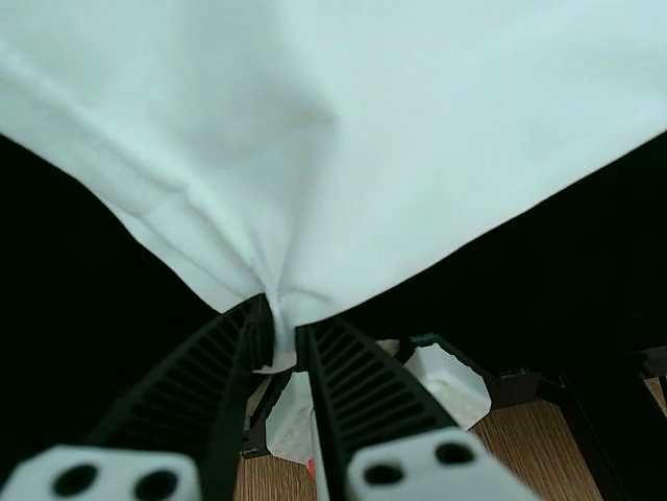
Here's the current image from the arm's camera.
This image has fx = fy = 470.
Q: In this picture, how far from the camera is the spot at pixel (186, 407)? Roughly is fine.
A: 4 inches
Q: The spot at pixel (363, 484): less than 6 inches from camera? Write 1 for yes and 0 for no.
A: 1
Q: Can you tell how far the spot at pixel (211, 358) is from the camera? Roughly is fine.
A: 4 inches
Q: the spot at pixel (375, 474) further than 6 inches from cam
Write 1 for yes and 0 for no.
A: 0
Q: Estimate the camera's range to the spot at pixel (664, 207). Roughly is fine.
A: 6 inches
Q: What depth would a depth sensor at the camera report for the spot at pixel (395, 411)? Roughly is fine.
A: 4 inches
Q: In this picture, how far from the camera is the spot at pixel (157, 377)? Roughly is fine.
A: 4 inches
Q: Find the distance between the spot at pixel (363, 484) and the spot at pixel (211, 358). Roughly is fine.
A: 2 inches
